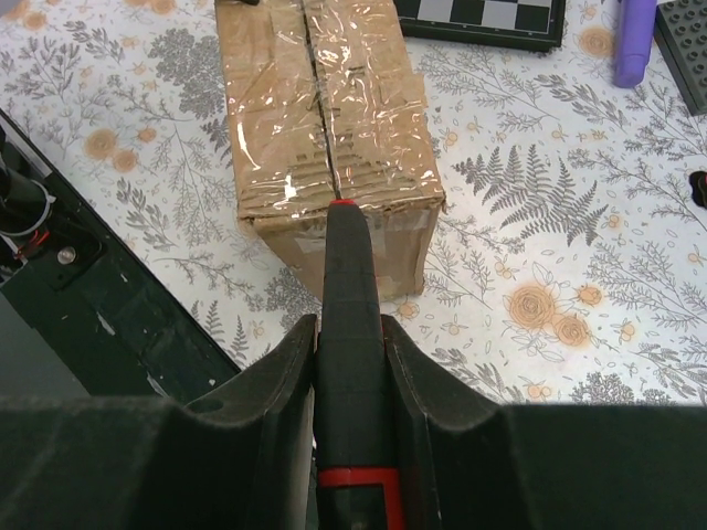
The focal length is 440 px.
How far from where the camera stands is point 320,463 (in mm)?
97

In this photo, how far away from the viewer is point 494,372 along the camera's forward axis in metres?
0.398

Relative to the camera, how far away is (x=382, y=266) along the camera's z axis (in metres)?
0.312

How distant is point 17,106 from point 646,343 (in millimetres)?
741

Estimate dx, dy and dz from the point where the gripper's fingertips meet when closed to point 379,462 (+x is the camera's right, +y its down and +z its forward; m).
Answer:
(0.007, 0.023, -0.054)

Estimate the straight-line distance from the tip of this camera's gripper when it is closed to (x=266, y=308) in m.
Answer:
0.296

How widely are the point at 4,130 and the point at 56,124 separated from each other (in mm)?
66

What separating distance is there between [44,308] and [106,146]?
193 millimetres

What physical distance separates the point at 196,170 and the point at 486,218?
31.7 centimetres

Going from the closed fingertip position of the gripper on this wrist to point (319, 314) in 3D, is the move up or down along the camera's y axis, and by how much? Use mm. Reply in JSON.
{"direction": "down", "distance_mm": 24}

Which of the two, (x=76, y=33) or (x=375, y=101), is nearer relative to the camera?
(x=375, y=101)

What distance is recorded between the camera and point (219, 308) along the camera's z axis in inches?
17.14

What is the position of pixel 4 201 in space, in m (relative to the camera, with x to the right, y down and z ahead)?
(-0.338, -0.066, 0.416)

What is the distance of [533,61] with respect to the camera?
47.9 centimetres

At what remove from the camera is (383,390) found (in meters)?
0.107

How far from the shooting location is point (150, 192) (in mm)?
476

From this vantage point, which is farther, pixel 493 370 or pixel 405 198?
pixel 493 370

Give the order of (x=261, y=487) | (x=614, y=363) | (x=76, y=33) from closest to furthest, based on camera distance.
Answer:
(x=261, y=487) < (x=614, y=363) < (x=76, y=33)

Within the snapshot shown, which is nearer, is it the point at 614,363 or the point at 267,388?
the point at 267,388

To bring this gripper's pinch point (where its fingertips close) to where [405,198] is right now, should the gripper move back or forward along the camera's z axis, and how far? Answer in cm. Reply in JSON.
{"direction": "forward", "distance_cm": 7.0}

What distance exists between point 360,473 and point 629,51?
1.720 ft

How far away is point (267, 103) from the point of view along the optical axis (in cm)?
23.9

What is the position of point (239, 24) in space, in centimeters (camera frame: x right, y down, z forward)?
(-6.9, -14.7, 25.8)

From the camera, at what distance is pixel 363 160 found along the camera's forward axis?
224 mm

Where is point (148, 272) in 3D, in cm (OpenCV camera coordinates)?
(-21.7, 0.2, 45.6)

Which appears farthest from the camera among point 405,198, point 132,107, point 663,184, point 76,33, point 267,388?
point 76,33

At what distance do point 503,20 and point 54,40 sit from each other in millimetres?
549
